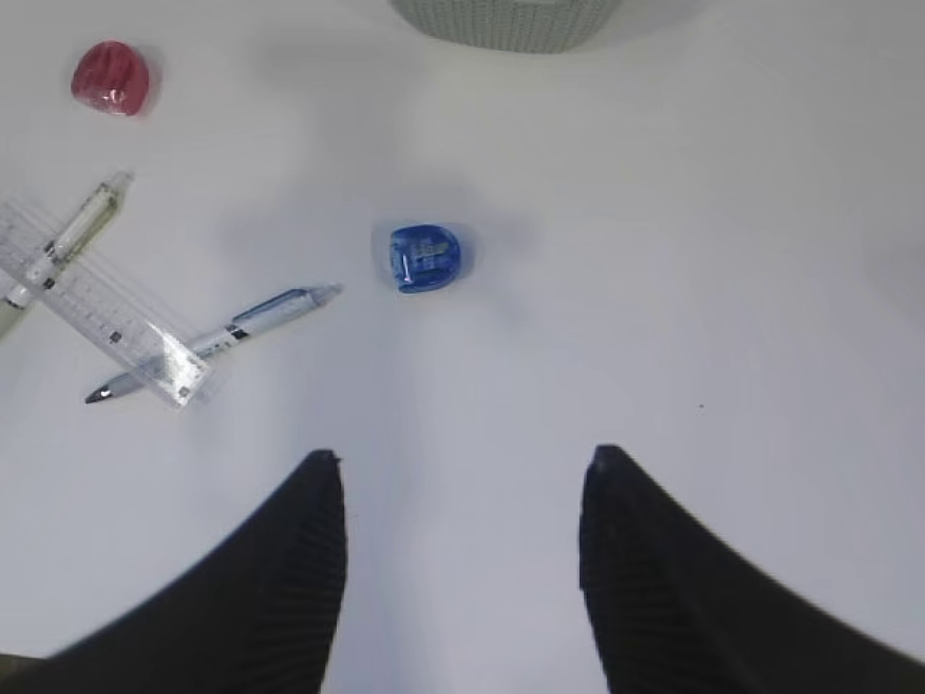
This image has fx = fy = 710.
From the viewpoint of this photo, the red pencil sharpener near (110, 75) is 41.7 centimeters away.
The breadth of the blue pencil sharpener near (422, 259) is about 4.3 centimeters.
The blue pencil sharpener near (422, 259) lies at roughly 39.9 centimeters from the camera.
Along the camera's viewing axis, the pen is 40.2 centimeters out.
